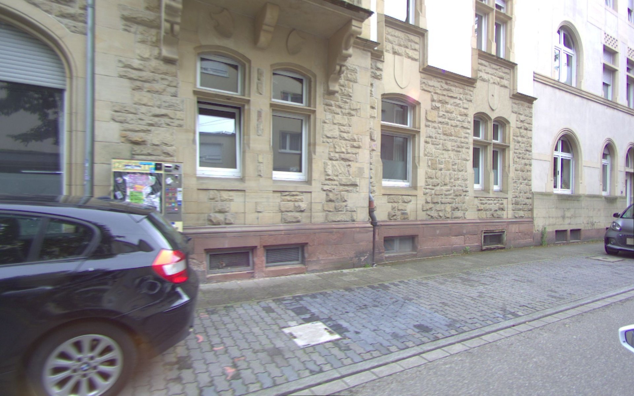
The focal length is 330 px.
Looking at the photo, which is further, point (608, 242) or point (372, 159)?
point (608, 242)

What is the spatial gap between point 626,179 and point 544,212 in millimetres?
7732

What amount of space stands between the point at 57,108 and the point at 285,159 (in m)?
5.24

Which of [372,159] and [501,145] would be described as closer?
[372,159]

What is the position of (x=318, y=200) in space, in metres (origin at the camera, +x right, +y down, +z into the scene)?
(-0.01, 0.00, 6.36)

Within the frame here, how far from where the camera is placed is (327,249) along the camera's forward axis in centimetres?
637

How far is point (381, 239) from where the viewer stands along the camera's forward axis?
24.9 feet

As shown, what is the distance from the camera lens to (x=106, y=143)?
4.61 metres

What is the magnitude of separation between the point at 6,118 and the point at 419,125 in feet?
34.5

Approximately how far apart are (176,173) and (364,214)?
12.6ft

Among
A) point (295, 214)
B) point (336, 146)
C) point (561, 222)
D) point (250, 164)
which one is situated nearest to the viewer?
point (250, 164)

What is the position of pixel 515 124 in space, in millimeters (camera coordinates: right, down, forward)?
(6061, -2258, 10056)

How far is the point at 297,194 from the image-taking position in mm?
6161

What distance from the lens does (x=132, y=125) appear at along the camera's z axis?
476 cm

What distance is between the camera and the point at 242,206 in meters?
5.60

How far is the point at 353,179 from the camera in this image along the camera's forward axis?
671 centimetres

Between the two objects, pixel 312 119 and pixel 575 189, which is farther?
pixel 575 189

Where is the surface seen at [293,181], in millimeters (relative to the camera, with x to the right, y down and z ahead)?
(-496, -357, 6308)

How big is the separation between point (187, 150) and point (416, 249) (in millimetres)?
5566

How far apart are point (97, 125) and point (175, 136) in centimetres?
101

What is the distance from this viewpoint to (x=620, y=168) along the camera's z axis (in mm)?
13994

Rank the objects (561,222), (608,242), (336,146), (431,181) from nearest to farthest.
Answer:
(336,146), (431,181), (608,242), (561,222)

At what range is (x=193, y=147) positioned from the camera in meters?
5.45
